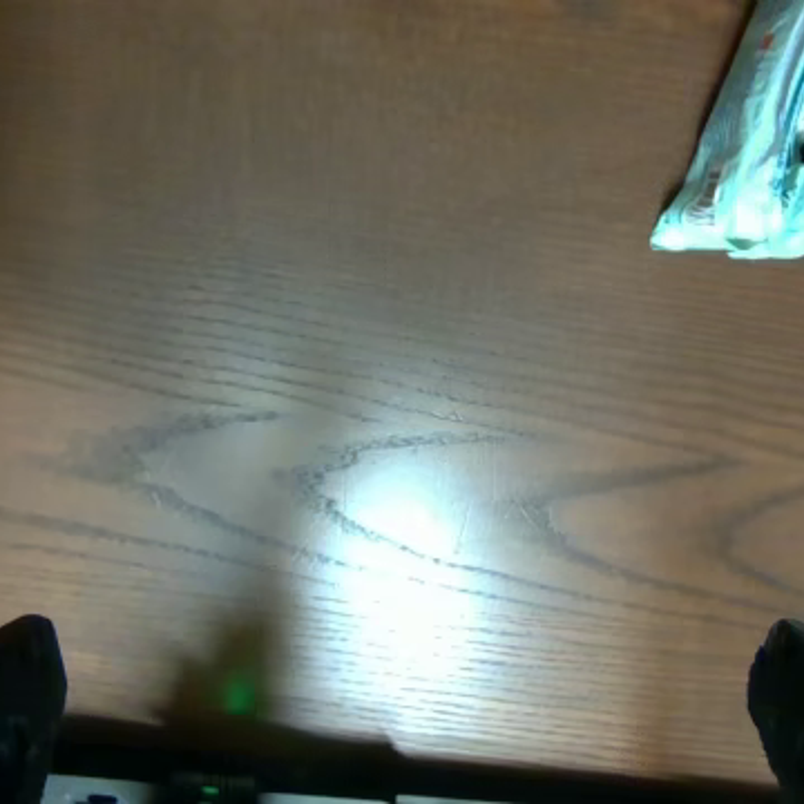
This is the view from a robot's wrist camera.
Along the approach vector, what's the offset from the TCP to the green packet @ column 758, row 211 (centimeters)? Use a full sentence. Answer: Along the tool axis, the green packet @ column 758, row 211 sits beyond the tool tip by 19.3 centimeters.
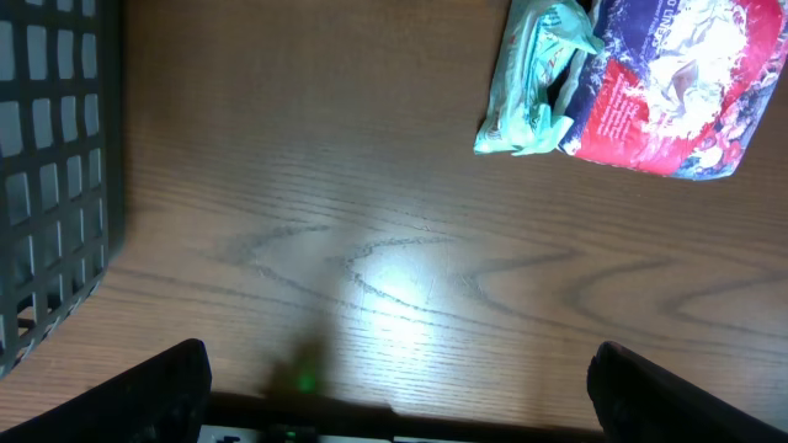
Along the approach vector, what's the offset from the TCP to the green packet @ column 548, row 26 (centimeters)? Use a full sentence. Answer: Along the tool axis, the green packet @ column 548, row 26 sits beyond the tool tip by 20.6 centimeters.
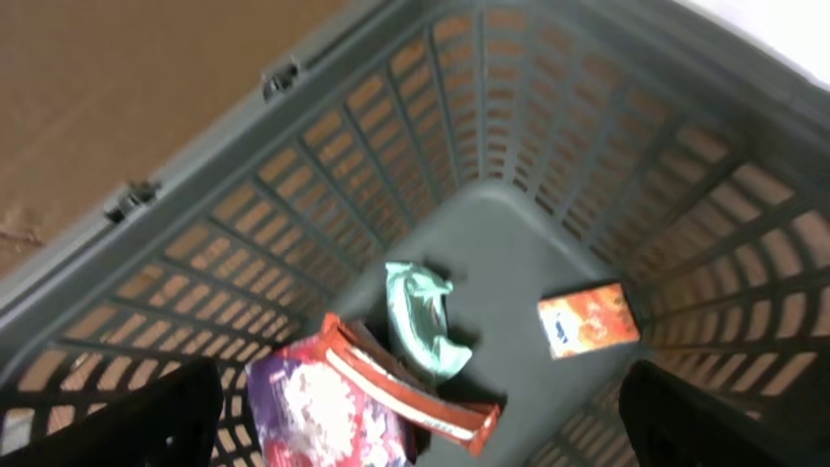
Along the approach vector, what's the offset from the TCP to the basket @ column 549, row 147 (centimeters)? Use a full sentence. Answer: Along the tool axis, the basket @ column 549, row 147 sits beyond the tool tip by 26.4 centimeters.
